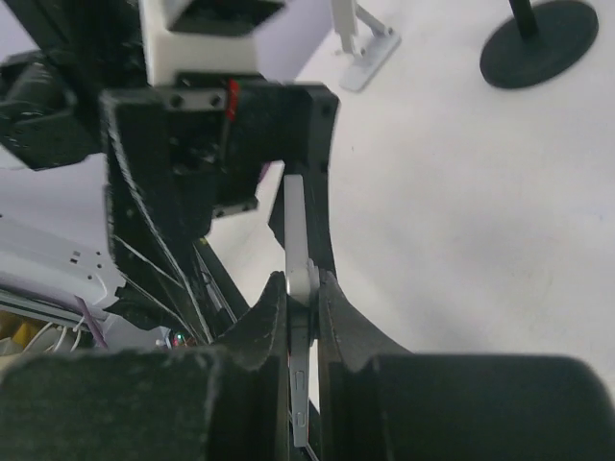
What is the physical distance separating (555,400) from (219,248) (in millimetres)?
662

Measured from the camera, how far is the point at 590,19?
0.369 m

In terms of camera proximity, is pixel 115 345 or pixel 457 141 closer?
pixel 457 141

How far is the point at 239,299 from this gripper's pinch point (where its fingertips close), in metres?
0.430

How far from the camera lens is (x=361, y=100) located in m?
0.582

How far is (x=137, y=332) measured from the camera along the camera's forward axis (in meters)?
0.734

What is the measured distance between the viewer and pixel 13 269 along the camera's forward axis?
1.392 feet

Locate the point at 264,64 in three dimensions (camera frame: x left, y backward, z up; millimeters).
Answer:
(94, -804, 368)

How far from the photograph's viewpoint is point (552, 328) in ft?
0.939

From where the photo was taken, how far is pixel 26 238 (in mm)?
431

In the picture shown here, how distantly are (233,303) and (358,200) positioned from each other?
0.247 metres

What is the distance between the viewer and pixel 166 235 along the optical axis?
169 mm

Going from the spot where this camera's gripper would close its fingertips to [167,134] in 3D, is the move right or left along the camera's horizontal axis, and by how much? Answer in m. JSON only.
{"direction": "left", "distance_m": 0.058}

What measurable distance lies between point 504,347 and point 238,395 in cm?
31.6

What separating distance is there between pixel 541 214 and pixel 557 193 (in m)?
0.023

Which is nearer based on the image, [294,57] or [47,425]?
[47,425]

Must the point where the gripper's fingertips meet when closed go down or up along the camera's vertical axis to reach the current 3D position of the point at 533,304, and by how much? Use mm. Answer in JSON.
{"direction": "down", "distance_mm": 39}

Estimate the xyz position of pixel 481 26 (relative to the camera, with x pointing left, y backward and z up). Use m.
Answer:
(-0.225, -0.482, 0.272)

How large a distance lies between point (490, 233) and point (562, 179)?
76 mm

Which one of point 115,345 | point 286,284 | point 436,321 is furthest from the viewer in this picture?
point 115,345

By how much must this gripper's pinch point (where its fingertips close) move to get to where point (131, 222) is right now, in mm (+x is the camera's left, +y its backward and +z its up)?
(85, -32, 24)

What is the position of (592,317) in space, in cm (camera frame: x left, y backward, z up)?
(-20.9, -27.3, -6.0)

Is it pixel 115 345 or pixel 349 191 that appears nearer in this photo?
pixel 349 191

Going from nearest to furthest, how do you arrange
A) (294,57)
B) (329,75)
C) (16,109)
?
(16,109) → (329,75) → (294,57)

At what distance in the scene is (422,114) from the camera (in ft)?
1.580

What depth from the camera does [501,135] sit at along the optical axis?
0.392 metres

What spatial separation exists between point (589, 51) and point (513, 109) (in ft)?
0.271
